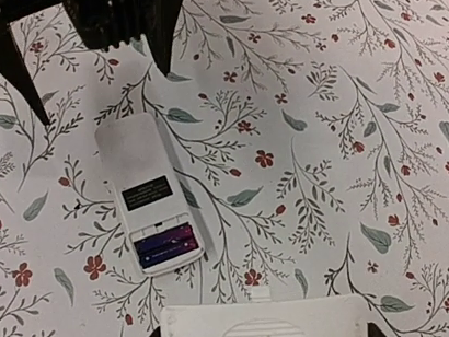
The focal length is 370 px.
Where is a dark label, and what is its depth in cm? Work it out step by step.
Pixel: (147, 193)
Opposite edges: (125, 201), (168, 184)
Size in pixels = √((168 - 125)² + (201 - 184)²) = 46 px
Real size ≈ 3.6 cm
Depth = focal length × real size / size in pixels = 370 × 3.6 / 46 = 29.0 cm
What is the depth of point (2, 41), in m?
0.17
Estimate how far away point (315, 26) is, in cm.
42.1
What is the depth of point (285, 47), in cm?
39.5
